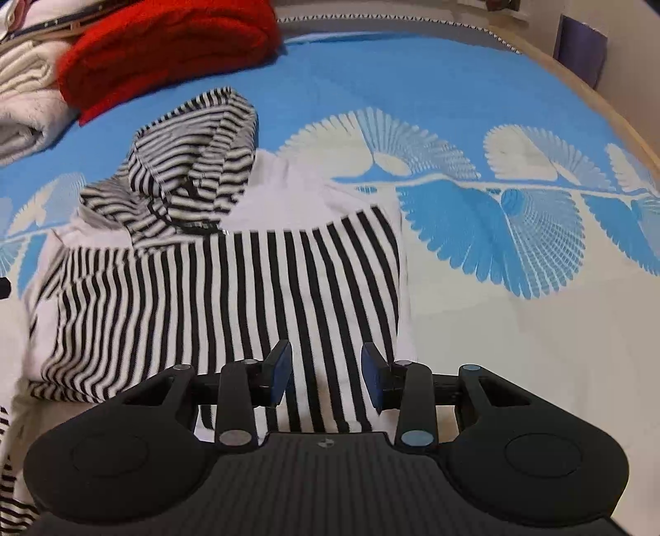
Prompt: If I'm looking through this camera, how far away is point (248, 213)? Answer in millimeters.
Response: Roughly 327 mm.

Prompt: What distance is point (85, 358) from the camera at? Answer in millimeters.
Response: Approximately 242 mm.

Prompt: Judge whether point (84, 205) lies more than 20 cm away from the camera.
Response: Yep

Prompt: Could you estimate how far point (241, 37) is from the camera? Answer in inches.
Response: It's roughly 19.7 in from the lens.

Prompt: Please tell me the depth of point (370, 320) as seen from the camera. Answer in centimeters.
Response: Point (370, 320) sits about 25.1 cm away.

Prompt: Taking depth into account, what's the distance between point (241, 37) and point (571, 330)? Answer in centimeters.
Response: Estimated: 76.9 cm.

